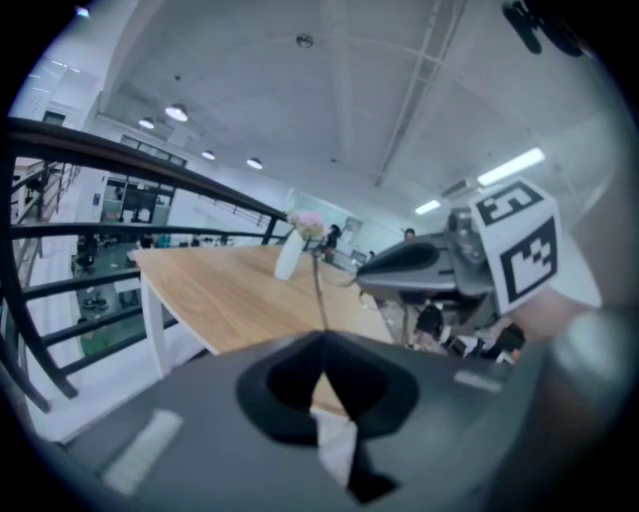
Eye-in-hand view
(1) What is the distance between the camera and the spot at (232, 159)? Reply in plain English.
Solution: The camera is separated from the spot at (232, 159) by 4.79 m.
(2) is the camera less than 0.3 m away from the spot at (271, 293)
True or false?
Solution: False.
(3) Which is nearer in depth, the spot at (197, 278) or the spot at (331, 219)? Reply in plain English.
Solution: Measured from the camera, the closer of the spot at (197, 278) and the spot at (331, 219) is the spot at (197, 278).
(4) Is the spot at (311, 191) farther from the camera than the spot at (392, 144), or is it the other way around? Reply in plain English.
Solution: For the spot at (311, 191) versus the spot at (392, 144), the deeper object is the spot at (311, 191).
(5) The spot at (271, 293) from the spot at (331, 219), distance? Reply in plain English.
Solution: The distance from the spot at (271, 293) to the spot at (331, 219) is 5.16 m.
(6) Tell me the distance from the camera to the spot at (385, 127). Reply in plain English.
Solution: From the lens, the spot at (385, 127) is about 2.34 m away.
